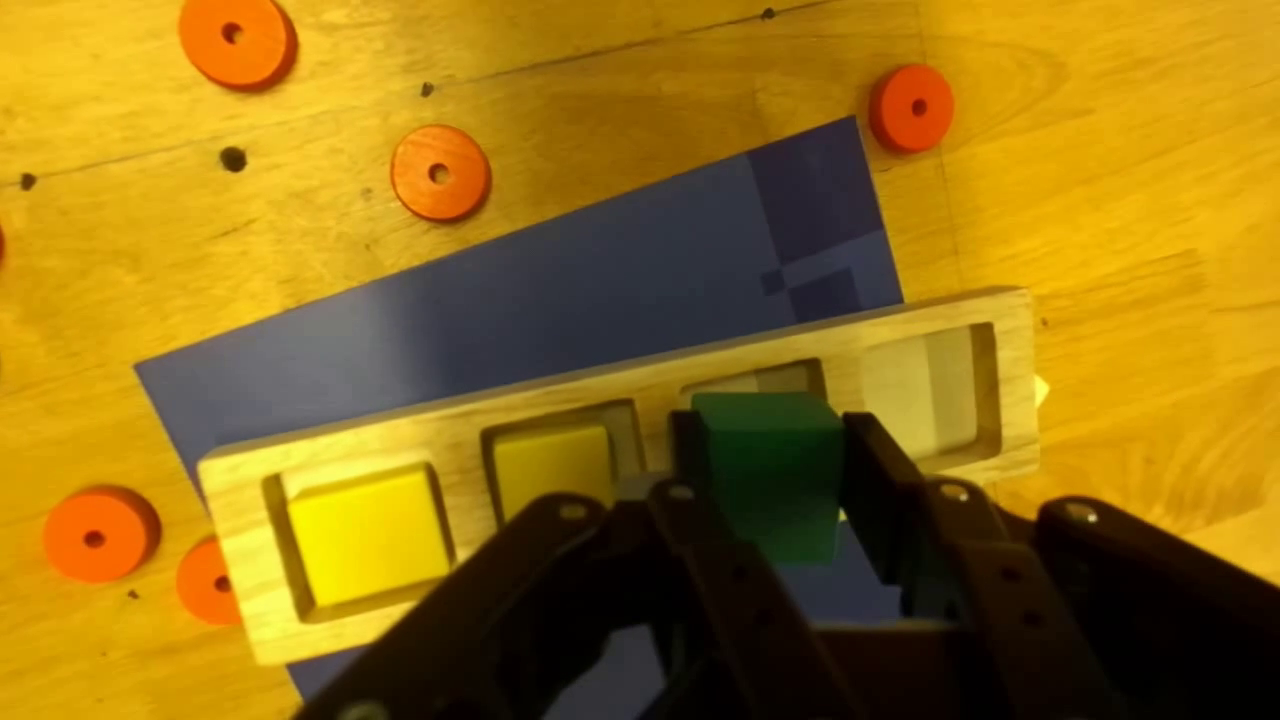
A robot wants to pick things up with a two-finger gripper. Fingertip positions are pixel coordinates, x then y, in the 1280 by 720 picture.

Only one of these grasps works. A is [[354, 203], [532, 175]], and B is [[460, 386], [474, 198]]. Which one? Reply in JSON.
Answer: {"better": "A", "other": "finger_hits_object"}

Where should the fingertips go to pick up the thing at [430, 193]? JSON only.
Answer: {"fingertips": [[380, 222], [503, 129]]}

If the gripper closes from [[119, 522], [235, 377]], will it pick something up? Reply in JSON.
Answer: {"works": false, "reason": "finger_hits_object"}

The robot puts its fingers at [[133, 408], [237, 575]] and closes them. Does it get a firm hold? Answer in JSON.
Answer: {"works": false, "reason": "misses"}

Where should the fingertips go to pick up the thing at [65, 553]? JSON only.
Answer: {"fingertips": [[70, 458], [138, 596]]}

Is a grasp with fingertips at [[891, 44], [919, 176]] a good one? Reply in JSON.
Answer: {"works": true}

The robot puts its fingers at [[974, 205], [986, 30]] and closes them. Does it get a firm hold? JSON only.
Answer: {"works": false, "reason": "misses"}

